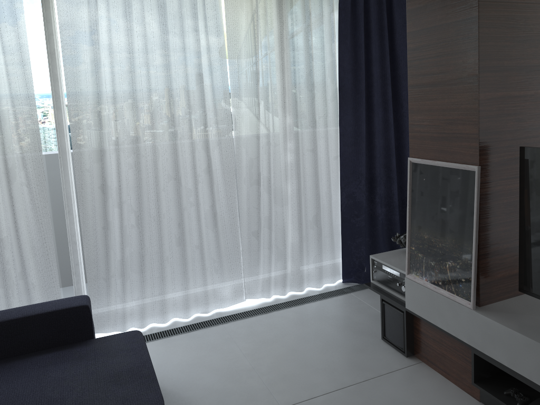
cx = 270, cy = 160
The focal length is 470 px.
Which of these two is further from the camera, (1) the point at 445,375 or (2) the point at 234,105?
(2) the point at 234,105

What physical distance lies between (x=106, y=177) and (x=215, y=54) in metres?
1.16

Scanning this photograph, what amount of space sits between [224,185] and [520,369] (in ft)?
7.12

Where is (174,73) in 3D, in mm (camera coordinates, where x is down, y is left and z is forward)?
(-621, 677, 3311)

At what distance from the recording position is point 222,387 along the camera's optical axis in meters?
2.60

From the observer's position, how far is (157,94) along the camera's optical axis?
3.28 metres

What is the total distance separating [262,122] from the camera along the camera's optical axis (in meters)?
3.59

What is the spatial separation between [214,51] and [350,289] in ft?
7.16

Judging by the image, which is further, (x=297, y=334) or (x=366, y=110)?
(x=366, y=110)

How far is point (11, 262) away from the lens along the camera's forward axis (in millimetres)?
3049

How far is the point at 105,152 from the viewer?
10.2 feet

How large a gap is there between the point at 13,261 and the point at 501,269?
293cm

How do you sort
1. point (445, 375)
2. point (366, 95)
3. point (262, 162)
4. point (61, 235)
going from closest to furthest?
point (445, 375) < point (61, 235) < point (262, 162) < point (366, 95)

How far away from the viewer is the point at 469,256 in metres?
2.28

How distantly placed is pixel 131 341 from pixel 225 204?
4.06 ft

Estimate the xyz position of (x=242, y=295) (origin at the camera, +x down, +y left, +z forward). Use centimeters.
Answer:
(105, 21, 363)

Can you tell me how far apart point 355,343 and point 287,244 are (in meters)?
0.97

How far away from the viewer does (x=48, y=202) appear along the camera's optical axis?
10.1 ft

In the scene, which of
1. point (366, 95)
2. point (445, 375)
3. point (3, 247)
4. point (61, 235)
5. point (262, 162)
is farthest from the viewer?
point (366, 95)

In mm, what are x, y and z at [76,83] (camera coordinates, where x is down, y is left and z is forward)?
(-506, 1256, 3027)

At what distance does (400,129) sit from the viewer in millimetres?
4042

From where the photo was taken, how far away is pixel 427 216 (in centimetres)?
253

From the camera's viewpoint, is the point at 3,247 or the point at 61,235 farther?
the point at 61,235
